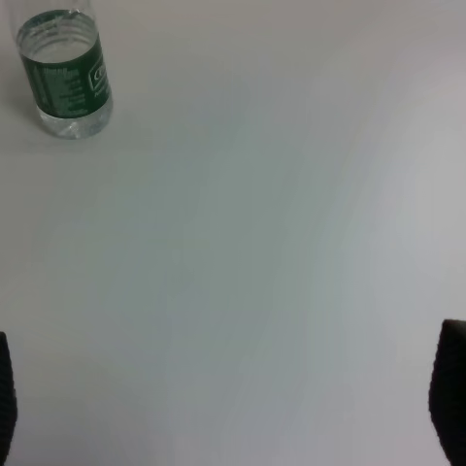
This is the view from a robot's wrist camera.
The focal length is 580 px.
up or down in the picture so the gripper points at the bottle
Reply in plain English.
=> Direction: up.
